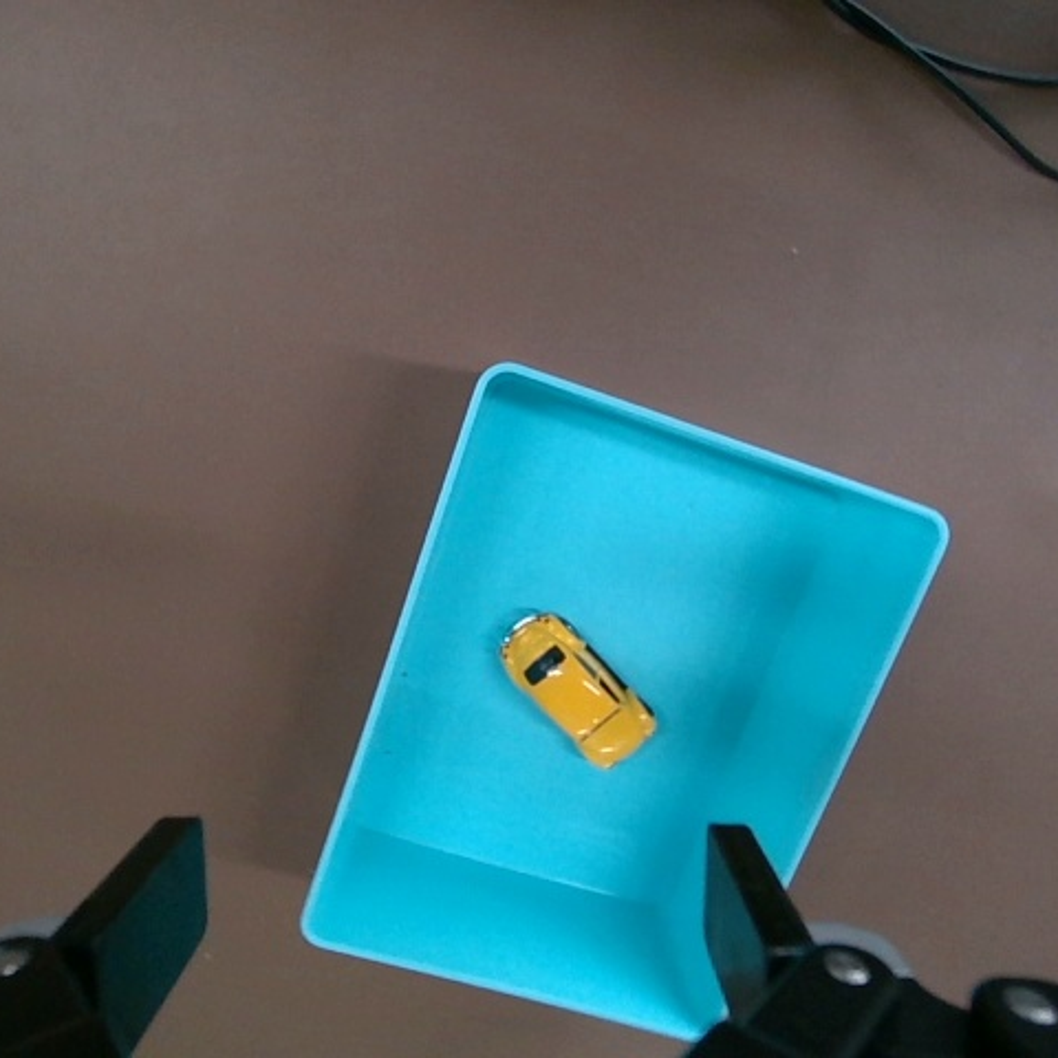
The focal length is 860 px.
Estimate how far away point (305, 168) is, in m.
0.458
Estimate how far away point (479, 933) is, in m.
0.486
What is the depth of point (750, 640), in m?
0.524
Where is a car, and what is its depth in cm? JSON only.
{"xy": [576, 693], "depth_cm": 49.4}
